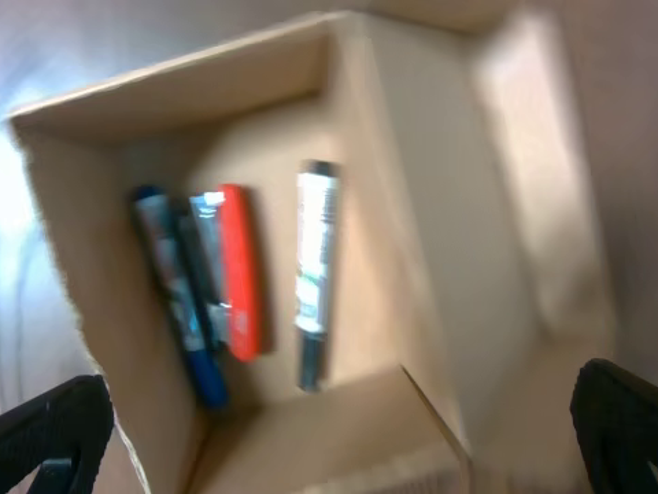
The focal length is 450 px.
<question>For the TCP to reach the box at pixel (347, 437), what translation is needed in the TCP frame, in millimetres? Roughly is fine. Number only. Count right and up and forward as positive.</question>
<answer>[12, -114, 96]</answer>
